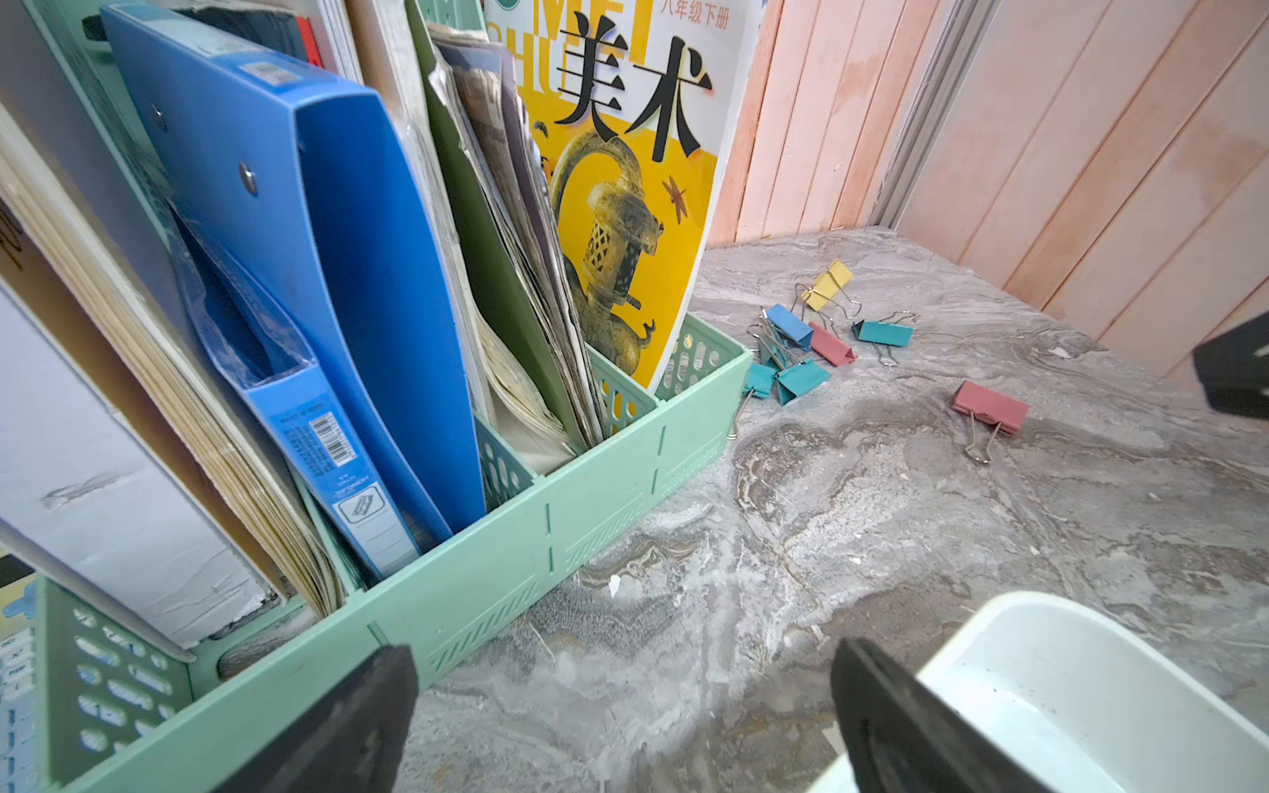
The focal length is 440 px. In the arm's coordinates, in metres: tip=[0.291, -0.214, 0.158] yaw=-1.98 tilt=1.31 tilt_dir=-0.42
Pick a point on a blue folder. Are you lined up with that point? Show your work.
Blue folder: at (275, 139)
Going straight down, the gripper lands: below the picture
Error right in the picture ≈ -0.081 m
Error up in the picture ≈ 0.072 m
Picture right, in the arm's axes = (cos(yaw), sin(yaw)) = (cos(-1.98), sin(-1.98)) = (-0.398, -0.917)
Picture up, in the arm's axes = (-sin(yaw), cos(yaw)) = (0.917, -0.398)
Move = error right × picture right + error up × picture up = -0.081 × (-0.398, -0.917) + 0.072 × (0.917, -0.398) = (0.098, 0.046) m
Goal = tip + move = (0.291, -0.214) + (0.098, 0.046) = (0.389, -0.168) m
Distance to move = √(0.098² + 0.046²) = 0.108 m
Lined up (within 0.02 m)? 0.108 ≥ 0.02, so no
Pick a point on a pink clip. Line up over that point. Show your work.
Pink clip: at (826, 342)
Going straight down, the gripper lands: below the picture
Error right in the picture ≈ 0.204 m
Error up in the picture ≈ 0.323 m
Picture right, in the arm's axes = (cos(yaw), sin(yaw)) = (cos(-1.98), sin(-1.98)) = (-0.398, -0.917)
Picture up, in the arm's axes = (-sin(yaw), cos(yaw)) = (0.917, -0.398)
Move = error right × picture right + error up × picture up = 0.204 × (-0.398, -0.917) + 0.323 × (0.917, -0.398) = (0.215, -0.316) m
Goal = tip + move = (0.291, -0.214) + (0.215, -0.316) = (0.506, -0.530) m
Distance to move = √(0.215² + (-0.316)²) = 0.382 m
Lined up already (within 0.02 m)? 0.382 ≥ 0.02, so no
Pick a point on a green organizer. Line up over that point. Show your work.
Green organizer: at (438, 609)
Going straight down, the gripper lands: below the picture
Error right in the picture ≈ -0.073 m
Error up in the picture ≈ 0.050 m
Picture right, in the arm's axes = (cos(yaw), sin(yaw)) = (cos(-1.98), sin(-1.98)) = (-0.398, -0.917)
Picture up, in the arm's axes = (-sin(yaw), cos(yaw)) = (0.917, -0.398)
Move = error right × picture right + error up × picture up = -0.073 × (-0.398, -0.917) + 0.050 × (0.917, -0.398) = (0.075, 0.047) m
Goal = tip + move = (0.291, -0.214) + (0.075, 0.047) = (0.366, -0.167) m
Distance to move = √(0.075² + 0.047²) = 0.089 m
Lined up already (within 0.02 m)? 0.089 ≥ 0.02, so no
